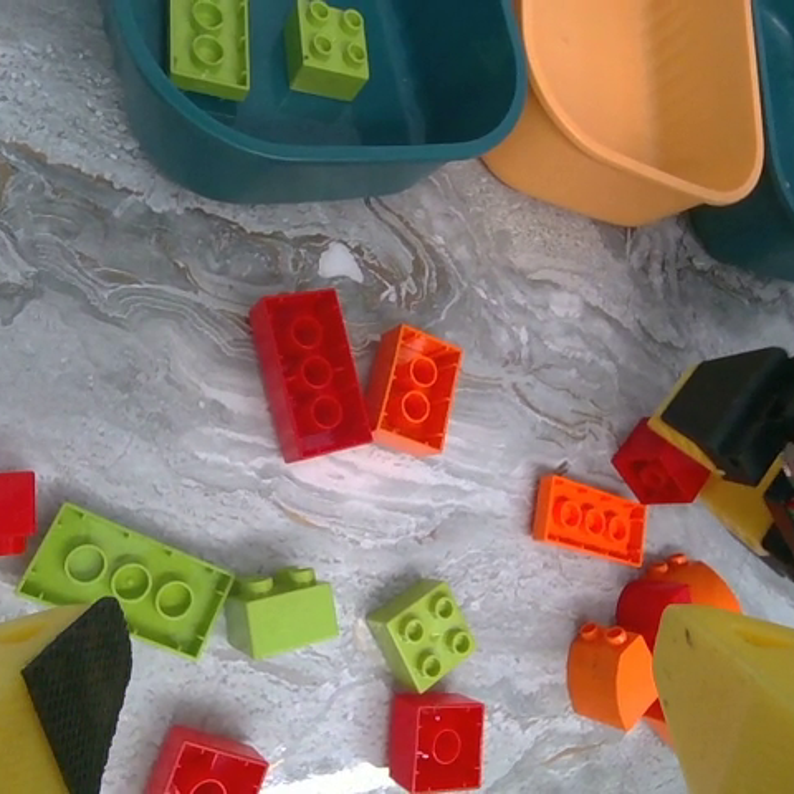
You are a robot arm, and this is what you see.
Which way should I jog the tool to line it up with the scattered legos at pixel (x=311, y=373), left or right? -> Left.
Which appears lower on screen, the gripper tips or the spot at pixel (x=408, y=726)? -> The spot at pixel (x=408, y=726).
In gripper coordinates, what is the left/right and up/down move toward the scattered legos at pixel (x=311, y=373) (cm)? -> 2.9 cm to the left and 2.9 cm down.
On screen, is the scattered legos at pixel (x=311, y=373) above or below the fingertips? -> Above.
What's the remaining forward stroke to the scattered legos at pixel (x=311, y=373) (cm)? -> About 16.5 cm.
